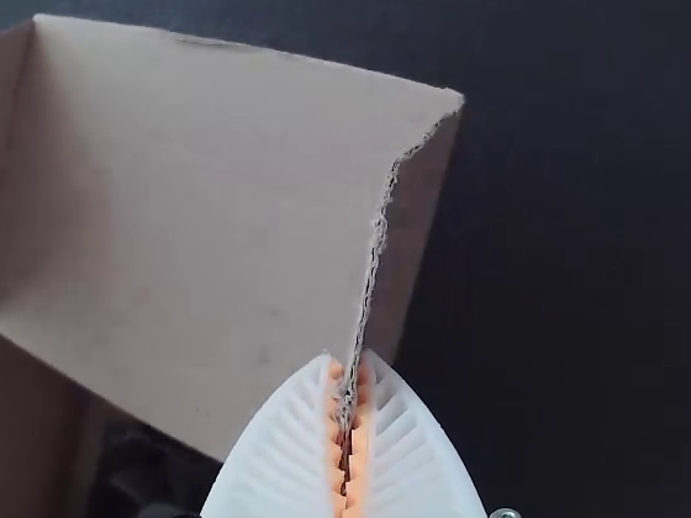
- estimated depth of the surface at (272, 64) (millimetres): 185
- estimated depth of the surface at (452, 359) (millimetres): 275
- the surface at (362, 30) camera range (millimetres): 302
- the surface at (549, 146) distance to camera (millimetres): 271
- closer one (the surface at (260, 35), the surface at (221, 181)): surface at (221, 181)
